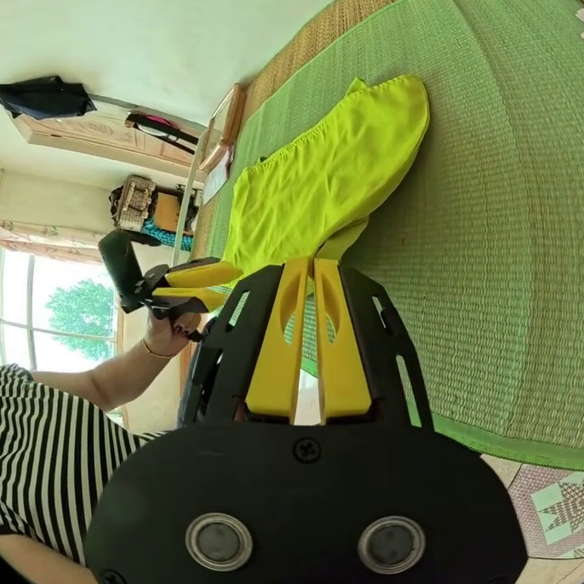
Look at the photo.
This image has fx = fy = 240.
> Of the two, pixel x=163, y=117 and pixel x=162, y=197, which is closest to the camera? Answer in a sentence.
Of the two, pixel x=163, y=117 and pixel x=162, y=197, the one nearest the camera is pixel x=163, y=117.
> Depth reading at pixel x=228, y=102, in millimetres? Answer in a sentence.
Relative to the camera, pixel x=228, y=102 sits at a depth of 829 millimetres.
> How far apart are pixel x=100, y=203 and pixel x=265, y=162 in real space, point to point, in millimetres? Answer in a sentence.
Taking depth into account, pixel x=100, y=203 and pixel x=265, y=162 are 2960 millimetres apart.
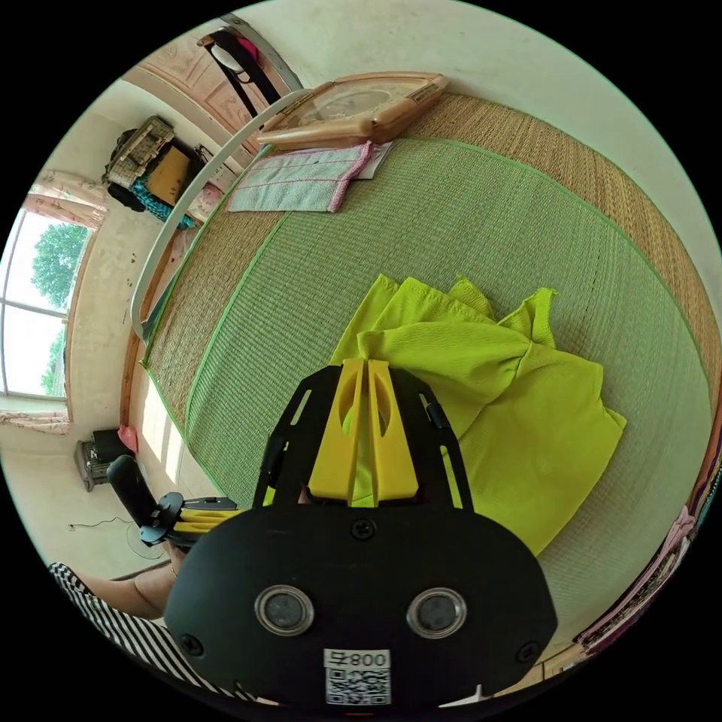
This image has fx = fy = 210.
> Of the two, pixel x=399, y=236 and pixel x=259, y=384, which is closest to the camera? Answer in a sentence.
Of the two, pixel x=399, y=236 and pixel x=259, y=384, the one nearest the camera is pixel x=399, y=236.
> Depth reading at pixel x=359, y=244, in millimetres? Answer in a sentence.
Relative to the camera, pixel x=359, y=244 sits at a depth of 243 millimetres.
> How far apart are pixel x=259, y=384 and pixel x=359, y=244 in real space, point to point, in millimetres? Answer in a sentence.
Taking depth into account, pixel x=259, y=384 and pixel x=359, y=244 are 232 millimetres apart.
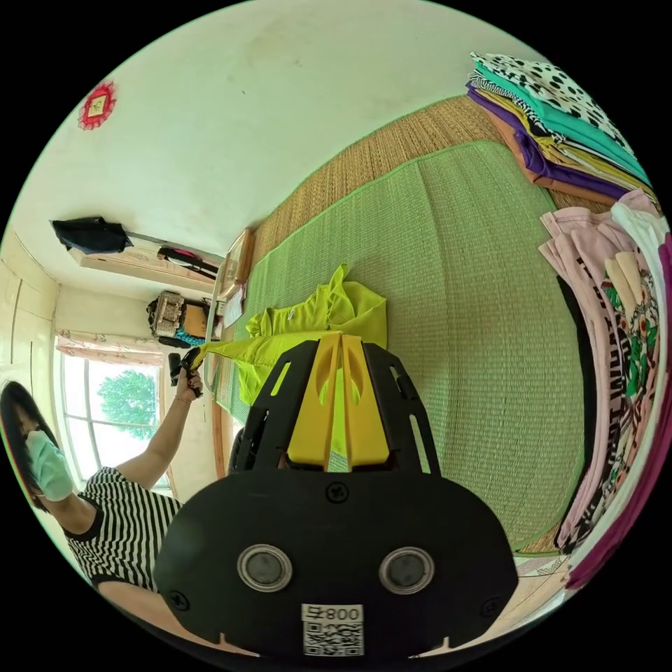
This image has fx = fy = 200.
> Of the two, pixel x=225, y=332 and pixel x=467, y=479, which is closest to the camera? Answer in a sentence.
Of the two, pixel x=225, y=332 and pixel x=467, y=479, the one nearest the camera is pixel x=467, y=479.
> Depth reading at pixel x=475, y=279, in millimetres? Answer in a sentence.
Relative to the camera, pixel x=475, y=279 sits at a depth of 232 millimetres.
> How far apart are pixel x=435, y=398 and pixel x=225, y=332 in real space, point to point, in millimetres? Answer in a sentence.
Taking depth into account, pixel x=435, y=398 and pixel x=225, y=332 are 1119 millimetres apart.
